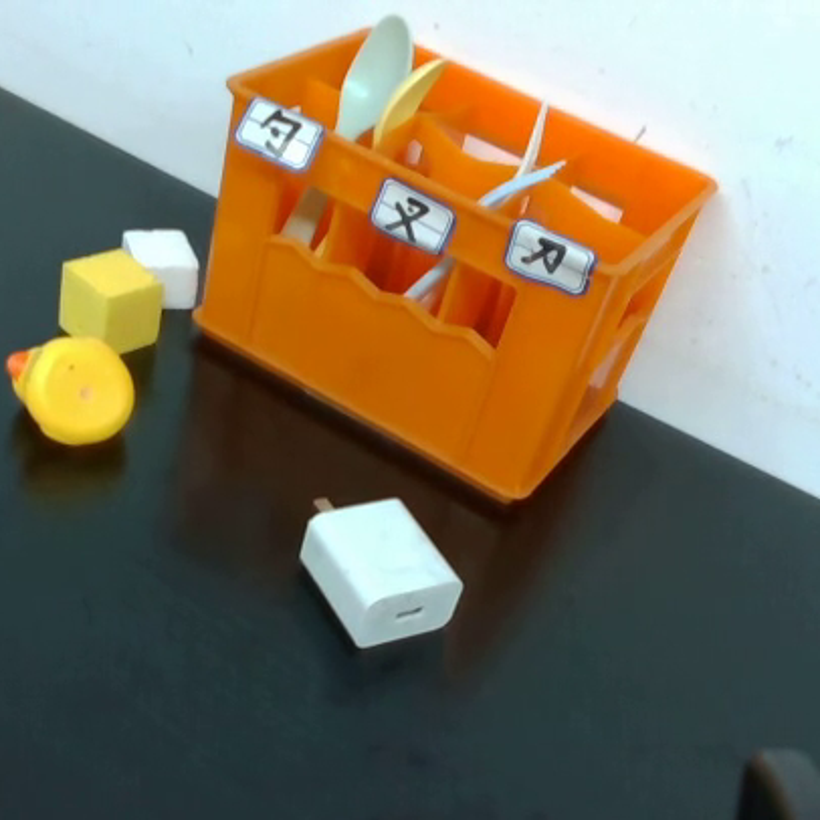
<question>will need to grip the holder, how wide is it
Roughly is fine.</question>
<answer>To fit around the holder, the fingers should spread 22 cm.</answer>
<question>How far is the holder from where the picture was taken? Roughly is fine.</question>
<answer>The range from the camera to the holder is 57 cm.</answer>
